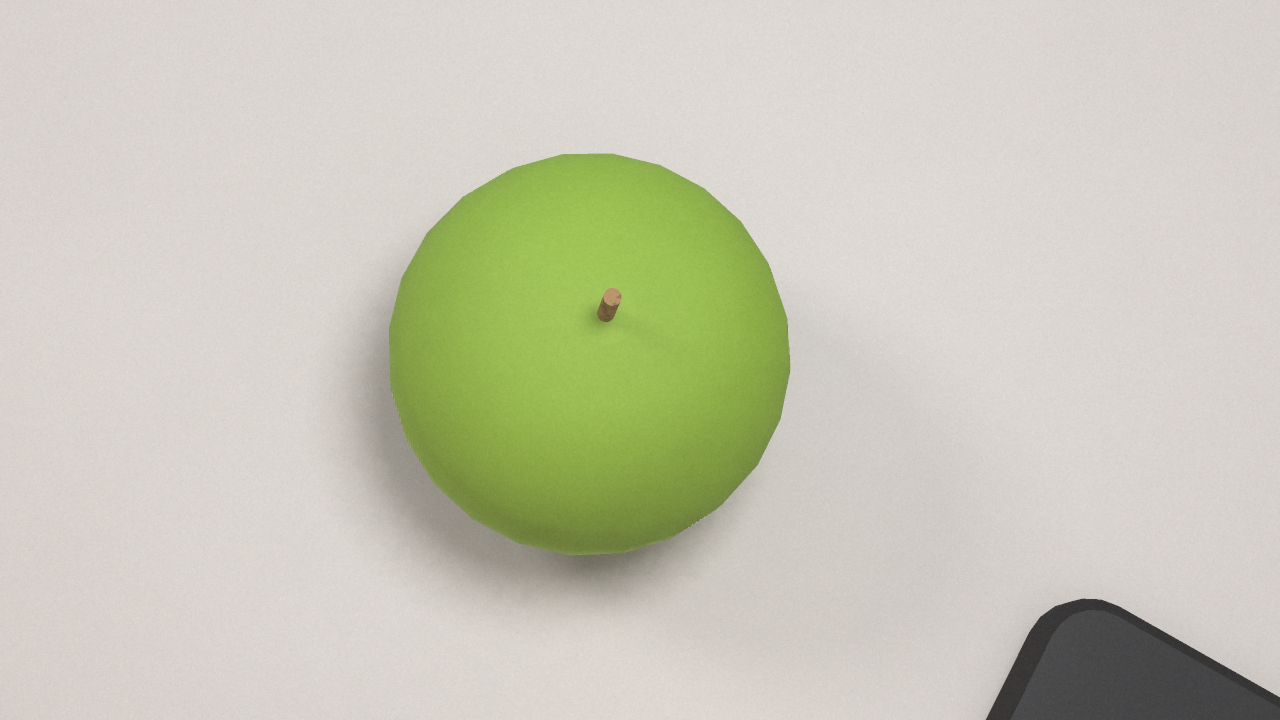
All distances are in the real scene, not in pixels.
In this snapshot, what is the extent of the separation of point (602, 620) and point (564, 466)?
0.178ft

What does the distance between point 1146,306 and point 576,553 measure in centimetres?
11.6

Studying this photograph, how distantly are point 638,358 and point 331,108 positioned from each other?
91 mm

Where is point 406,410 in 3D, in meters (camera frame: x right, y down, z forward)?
(-0.035, 0.007, 0.290)

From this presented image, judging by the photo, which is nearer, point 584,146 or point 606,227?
point 606,227

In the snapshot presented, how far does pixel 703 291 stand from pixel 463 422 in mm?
39

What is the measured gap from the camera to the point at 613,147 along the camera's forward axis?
340 millimetres

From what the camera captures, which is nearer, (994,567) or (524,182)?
(524,182)

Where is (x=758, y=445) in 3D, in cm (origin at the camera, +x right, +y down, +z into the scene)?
(1.8, 1.3, 29.1)

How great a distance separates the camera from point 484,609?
32.1cm

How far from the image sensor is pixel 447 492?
29.6cm

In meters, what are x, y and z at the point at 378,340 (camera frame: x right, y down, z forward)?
(-0.044, -0.003, 0.328)

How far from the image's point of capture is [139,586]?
0.316 meters

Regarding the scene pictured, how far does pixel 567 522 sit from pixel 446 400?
2.5 cm

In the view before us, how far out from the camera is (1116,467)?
0.338 m

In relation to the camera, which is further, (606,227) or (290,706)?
(290,706)

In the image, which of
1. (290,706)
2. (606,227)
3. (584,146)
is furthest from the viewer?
(584,146)

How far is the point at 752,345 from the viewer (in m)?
0.284

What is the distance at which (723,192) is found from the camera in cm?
34.0

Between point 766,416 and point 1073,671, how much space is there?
0.245 feet

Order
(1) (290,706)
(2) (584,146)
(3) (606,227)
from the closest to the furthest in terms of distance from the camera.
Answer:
(3) (606,227)
(1) (290,706)
(2) (584,146)

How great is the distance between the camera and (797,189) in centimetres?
34.2

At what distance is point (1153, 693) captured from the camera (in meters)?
0.322
